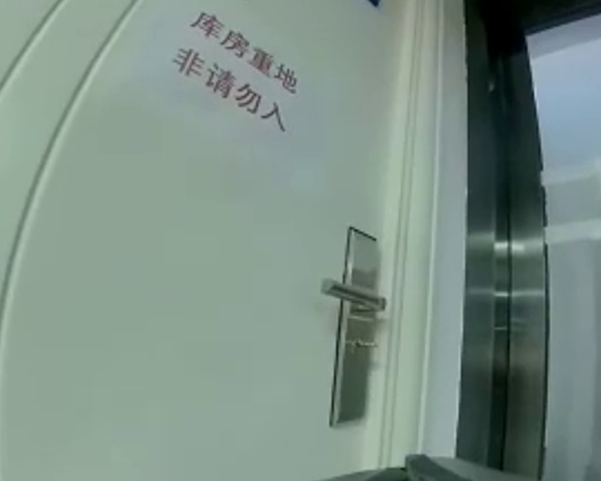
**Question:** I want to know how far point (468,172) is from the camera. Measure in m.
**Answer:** 0.885

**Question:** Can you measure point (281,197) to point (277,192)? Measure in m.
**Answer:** 0.010

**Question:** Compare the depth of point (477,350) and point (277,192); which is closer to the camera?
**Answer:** point (277,192)

